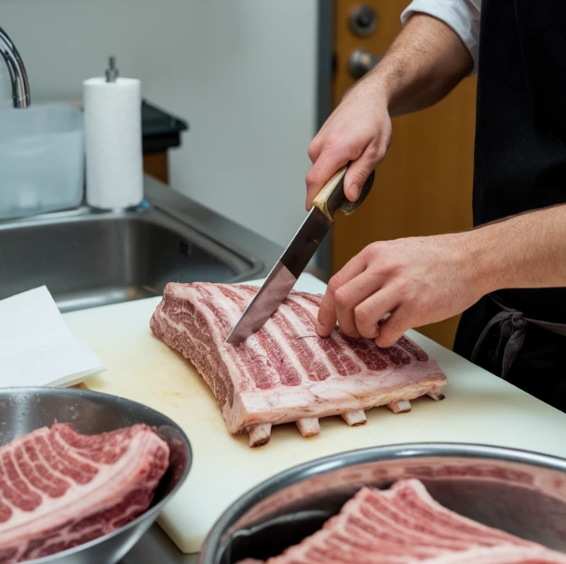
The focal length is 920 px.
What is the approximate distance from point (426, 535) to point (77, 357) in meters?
0.62

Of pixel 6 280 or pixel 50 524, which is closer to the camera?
pixel 50 524

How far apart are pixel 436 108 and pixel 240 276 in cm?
190

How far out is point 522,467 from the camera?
2.73 ft

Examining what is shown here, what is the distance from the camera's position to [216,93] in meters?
3.06

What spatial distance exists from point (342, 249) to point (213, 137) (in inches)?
27.3

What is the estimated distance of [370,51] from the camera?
3.24 metres

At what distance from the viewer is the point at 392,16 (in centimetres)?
324

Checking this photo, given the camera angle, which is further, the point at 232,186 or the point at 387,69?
the point at 232,186

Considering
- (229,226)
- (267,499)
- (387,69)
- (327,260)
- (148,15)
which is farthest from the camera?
(327,260)

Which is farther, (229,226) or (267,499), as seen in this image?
(229,226)

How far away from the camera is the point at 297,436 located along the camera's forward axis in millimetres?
1179

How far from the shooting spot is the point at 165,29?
2.88 metres

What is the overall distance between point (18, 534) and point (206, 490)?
0.30m

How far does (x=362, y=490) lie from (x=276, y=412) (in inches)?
13.1

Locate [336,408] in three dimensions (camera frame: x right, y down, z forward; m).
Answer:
(0.07, 0.16, 1.19)

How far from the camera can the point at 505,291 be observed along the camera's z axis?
151cm

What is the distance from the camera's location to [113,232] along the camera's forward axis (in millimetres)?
1982

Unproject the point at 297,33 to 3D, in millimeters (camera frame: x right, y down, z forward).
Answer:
(50, -852, 3164)

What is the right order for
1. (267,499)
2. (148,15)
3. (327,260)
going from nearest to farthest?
(267,499)
(148,15)
(327,260)

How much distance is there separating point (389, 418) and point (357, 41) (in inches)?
88.4

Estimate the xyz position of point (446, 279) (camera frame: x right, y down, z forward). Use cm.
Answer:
(21, 0, 120)

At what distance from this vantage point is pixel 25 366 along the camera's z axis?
1223 millimetres
